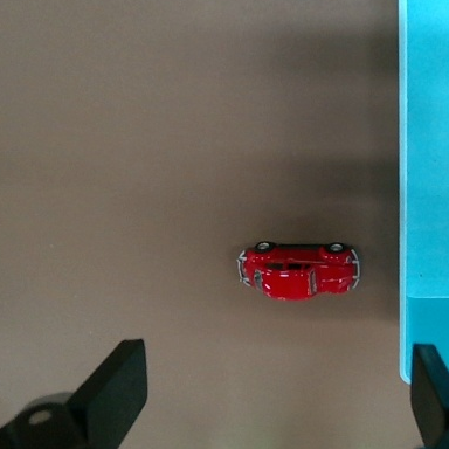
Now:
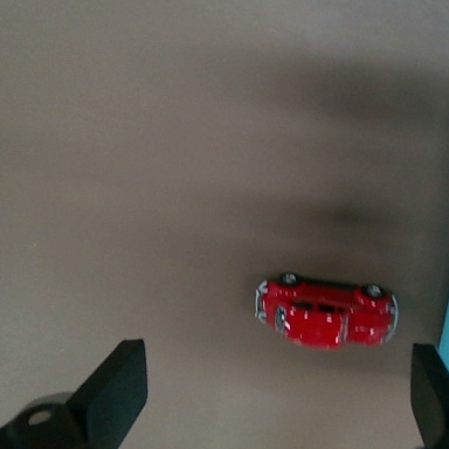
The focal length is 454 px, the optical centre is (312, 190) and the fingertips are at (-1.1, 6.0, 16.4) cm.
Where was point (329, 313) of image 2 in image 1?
[298, 270]
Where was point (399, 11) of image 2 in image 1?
[312, 5]
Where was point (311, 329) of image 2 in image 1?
[287, 285]
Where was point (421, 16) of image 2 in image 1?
[331, 7]
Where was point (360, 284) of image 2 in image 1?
[324, 243]
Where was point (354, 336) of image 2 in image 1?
[324, 286]
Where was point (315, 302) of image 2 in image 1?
[285, 262]
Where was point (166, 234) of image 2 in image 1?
[157, 220]
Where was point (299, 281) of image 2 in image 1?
[272, 247]
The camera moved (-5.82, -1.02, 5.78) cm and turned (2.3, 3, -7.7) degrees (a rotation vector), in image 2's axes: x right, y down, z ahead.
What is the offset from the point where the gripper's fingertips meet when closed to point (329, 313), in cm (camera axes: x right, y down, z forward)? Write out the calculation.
Match in image 1: (298, 270)
Lens distortion: small
With the camera's turn undone = (298, 270) rotated by (-2.3, -3, 7.7) degrees = (262, 285)
Disparity in x = 262 − 329 = -67 px
Pixels from centre = 262 − 312 = -50 px
Depth = (focal length × move right − pixels from centre × move ahead) / disparity = (454 × (-5.82) − (-50) × 5.78) / (-67) = (-2642.28 − (-289)) / (-67) = -2353.28 / (-67) = 35.1 cm
Right of the camera = (x − centre x) × depth / focal length = (329 − 312) × 35.1 / 454 = 1.3 cm
Down from the camera = (y − centre y) × depth / focal length = (313 − 190) × 35.1 / 454 = 9.5 cm
Offset = (right, down, depth) − fingertips = (1.3, 9.5, 35.1) − (-1.1, 6.0, 16.4) = (2.4, 3.5, 18.7) cm
Would closing now pinch that exact spot? no
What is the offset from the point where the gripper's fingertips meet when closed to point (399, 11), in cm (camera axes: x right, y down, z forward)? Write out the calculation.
Match in image 1: (312, 5)
Lens distortion: small
With the camera's turn undone = (312, 5) rotated by (-2.3, -3, 7.7) degrees = (312, 26)
Disparity in x = 312 − 399 = -87 px
Pixels from centre = 312 − 312 = 0 px
Depth = (focal length × move right − pixels from centre × move ahead) / disparity = (454 × (-5.82) − 0 × 5.78) / (-87) = (-2642.28 − 0) / (-87) = -2642.28 / (-87) = 30.4 cm
Right of the camera = (x − centre x) × depth / focal length = (399 − 312) × 30.4 / 454 = 5.8 cm
Down from the camera = (y − centre y) × depth / focal length = (11 − 190) × 30.4 / 454 = -12.0 cm
Offset = (right, down, depth) − fingertips = (5.8, -12.0, 30.4) − (-1.1, 6.0, 16.4) = (6.9, -18.0, 14.0) cm
Would closing now pinch that exact spot? no
